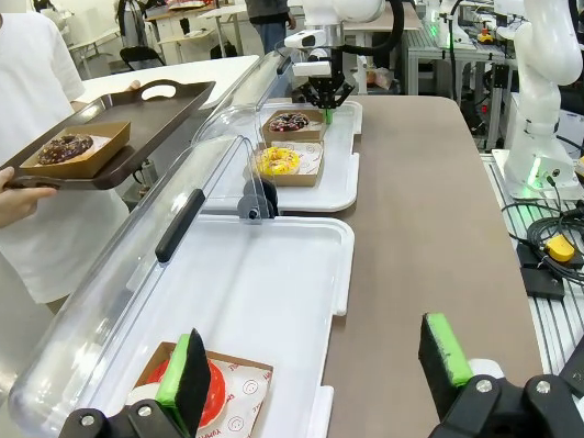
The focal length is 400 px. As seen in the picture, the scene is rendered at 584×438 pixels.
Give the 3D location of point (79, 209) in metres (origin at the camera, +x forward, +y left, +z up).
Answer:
(0.707, 0.418, 0.019)

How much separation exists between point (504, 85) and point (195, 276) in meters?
2.306

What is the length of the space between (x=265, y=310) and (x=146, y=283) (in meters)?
0.215

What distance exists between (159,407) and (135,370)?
0.403 meters

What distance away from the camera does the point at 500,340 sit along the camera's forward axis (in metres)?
0.427

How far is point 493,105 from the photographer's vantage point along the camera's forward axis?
219.8 centimetres

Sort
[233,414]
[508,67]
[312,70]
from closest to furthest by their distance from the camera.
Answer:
[233,414], [312,70], [508,67]

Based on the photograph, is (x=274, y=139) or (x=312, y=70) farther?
(x=274, y=139)

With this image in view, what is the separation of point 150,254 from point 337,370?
24.5 cm

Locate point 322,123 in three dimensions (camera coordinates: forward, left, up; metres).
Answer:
(0.901, -0.071, 0.221)

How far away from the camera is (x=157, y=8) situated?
3.822 metres

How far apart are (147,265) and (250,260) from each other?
0.264 meters

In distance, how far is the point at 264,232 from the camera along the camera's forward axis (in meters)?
0.618

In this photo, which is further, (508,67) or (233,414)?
(508,67)

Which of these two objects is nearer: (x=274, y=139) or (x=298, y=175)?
(x=298, y=175)

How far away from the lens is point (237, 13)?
3.529 m

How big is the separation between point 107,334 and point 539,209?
924 mm

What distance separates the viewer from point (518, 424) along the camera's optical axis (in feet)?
0.270

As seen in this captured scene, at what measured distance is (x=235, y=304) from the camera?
51.5 cm

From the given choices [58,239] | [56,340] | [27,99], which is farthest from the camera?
[58,239]

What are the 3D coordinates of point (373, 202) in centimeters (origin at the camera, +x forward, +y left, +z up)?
(67.3, -14.1, 2.8)

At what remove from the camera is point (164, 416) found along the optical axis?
0.285ft

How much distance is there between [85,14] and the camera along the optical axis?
3871 millimetres
